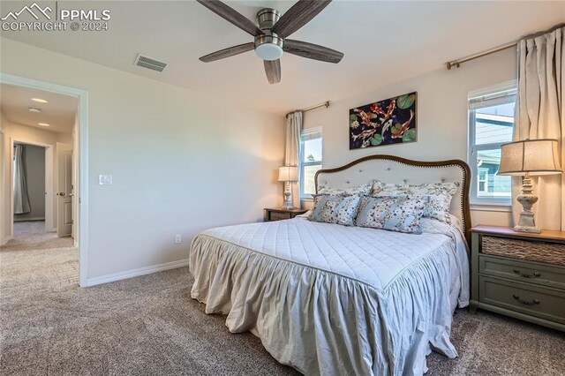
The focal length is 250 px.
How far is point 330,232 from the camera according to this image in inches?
91.2

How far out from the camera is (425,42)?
2.36 m

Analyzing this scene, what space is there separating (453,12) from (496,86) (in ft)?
3.36

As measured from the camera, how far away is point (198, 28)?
2174 mm

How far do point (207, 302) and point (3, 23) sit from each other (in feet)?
9.56

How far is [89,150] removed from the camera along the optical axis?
276 cm

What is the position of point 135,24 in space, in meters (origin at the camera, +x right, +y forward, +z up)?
(-1.24, 2.12, 1.38)

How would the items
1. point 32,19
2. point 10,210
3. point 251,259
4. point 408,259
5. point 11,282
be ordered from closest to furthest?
1. point 408,259
2. point 251,259
3. point 32,19
4. point 11,282
5. point 10,210

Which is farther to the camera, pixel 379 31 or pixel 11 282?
pixel 11 282

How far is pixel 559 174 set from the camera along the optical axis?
214cm

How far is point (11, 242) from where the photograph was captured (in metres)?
4.68

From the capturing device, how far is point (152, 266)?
10.5 ft

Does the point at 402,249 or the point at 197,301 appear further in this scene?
the point at 197,301

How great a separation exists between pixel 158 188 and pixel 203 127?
107 centimetres

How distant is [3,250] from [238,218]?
152 inches

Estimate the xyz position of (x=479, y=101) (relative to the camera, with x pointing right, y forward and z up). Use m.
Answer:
(2.06, 2.64, 0.91)

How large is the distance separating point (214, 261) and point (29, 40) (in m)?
2.70

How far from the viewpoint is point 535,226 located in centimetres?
205

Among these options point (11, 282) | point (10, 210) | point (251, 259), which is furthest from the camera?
point (10, 210)

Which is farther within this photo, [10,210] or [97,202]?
[10,210]

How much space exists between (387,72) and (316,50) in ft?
4.47

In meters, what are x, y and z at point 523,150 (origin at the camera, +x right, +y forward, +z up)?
(1.93, 2.02, 0.30)

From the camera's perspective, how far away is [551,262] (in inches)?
72.4
